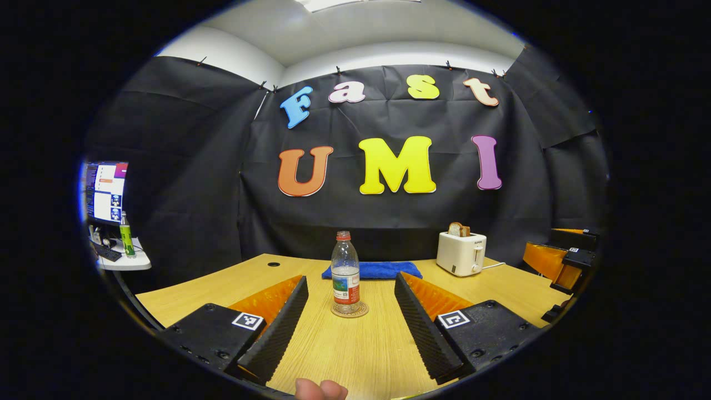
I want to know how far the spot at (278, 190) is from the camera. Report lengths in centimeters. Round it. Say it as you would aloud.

Eighty-four centimetres.

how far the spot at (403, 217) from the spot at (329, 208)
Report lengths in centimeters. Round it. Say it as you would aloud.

Thirty-two centimetres.

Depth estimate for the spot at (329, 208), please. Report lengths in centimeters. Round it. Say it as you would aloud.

Seventy-seven centimetres.

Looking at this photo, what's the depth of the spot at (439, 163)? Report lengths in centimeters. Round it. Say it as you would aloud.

Seventy-four centimetres.

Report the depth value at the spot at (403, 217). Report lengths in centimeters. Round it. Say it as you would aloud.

Seventy-three centimetres.

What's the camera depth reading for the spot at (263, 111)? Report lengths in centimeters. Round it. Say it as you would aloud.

Ninety-seven centimetres.

